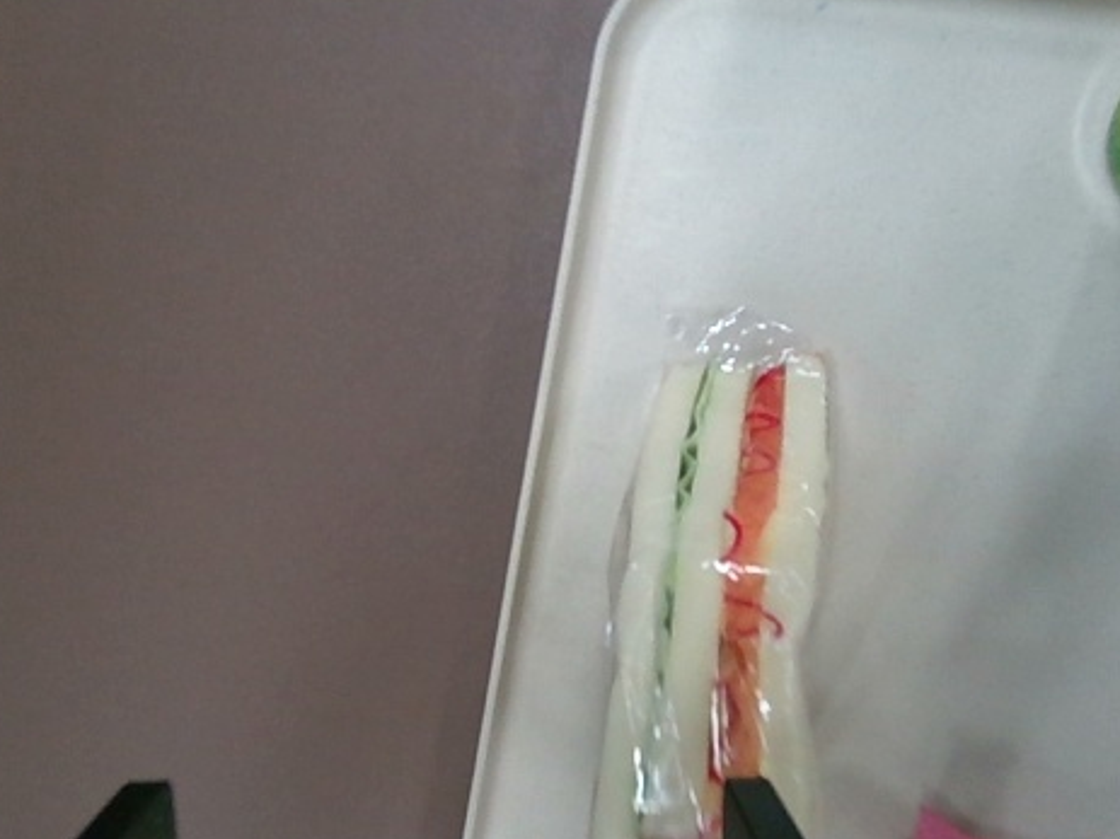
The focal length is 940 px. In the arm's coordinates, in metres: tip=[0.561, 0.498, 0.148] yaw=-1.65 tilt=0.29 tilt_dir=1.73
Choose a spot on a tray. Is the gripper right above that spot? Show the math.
Tray: at (847, 141)
Where the gripper would land: (611, 557)
Gap right in the image ≈ 0.064 m
Gap up in the image ≈ 0.118 m
Image right, in the arm's axes = (cos(yaw), sin(yaw)) = (cos(-1.65), sin(-1.65)) = (-0.079, -0.997)
Image up, in the arm's axes = (-sin(yaw), cos(yaw)) = (0.997, -0.079)
Move = gap right × image right + gap up × image up = 0.064 × (-0.079, -0.997) + 0.118 × (0.997, -0.079) = (0.113, -0.073) m
Target = tip + move = (0.561, 0.498) + (0.113, -0.073) = (0.674, 0.425) m
Length of the move = √(0.113² + (-0.073)²) = 0.135 m
Lined up (within 0.02 m)? 0.135 ≥ 0.02, so no
